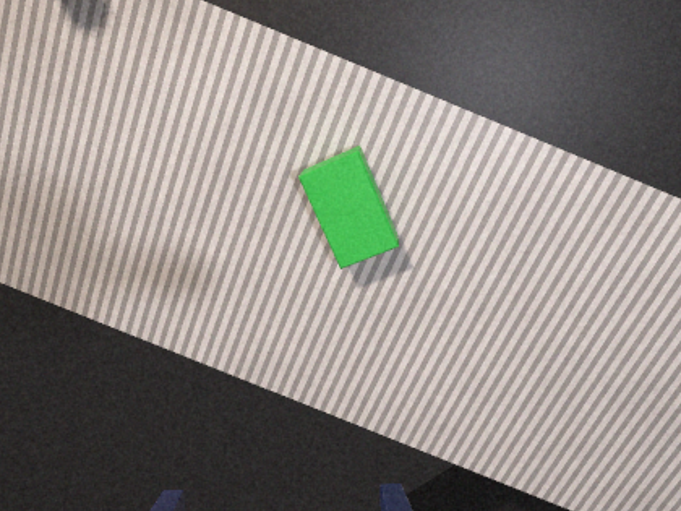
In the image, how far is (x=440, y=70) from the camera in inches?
15.38

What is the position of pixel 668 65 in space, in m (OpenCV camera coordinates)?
(0.217, -0.126, 0.380)

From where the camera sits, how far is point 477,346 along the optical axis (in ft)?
1.486

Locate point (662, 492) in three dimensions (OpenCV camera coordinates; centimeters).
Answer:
(27.2, 20.0, 48.4)

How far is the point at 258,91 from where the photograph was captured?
40.1 centimetres

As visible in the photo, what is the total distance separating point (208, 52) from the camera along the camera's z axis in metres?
0.395

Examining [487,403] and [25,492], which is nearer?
[487,403]

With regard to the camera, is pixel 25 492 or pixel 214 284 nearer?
pixel 214 284

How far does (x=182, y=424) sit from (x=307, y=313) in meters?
0.163

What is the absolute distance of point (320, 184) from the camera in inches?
15.26

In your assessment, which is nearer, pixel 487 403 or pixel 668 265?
pixel 668 265

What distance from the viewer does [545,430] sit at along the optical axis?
0.473m

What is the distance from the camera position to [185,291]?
0.456 m

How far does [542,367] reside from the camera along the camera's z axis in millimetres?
455

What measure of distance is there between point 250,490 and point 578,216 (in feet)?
1.220

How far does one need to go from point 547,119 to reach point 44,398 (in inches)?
19.08

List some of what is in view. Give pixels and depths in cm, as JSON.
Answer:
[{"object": "block", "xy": [349, 208], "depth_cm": 39.2}]

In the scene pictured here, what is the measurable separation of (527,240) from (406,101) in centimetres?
13.7
